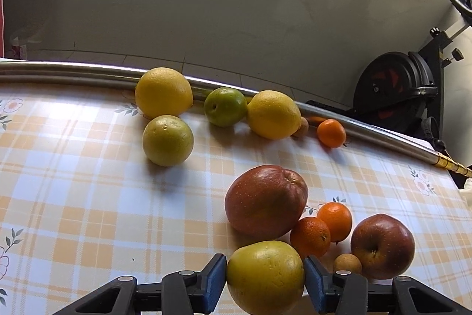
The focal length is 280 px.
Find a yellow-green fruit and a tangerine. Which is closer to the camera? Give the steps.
Yellow-green fruit: at (263, 272), depth ≈ 12.5 cm
Tangerine: at (337, 218), depth ≈ 25.6 cm
Compare the depths: 12.5 < 25.6
Answer: yellow-green fruit
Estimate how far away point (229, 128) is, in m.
0.317
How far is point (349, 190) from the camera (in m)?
0.335
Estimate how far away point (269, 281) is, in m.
0.123
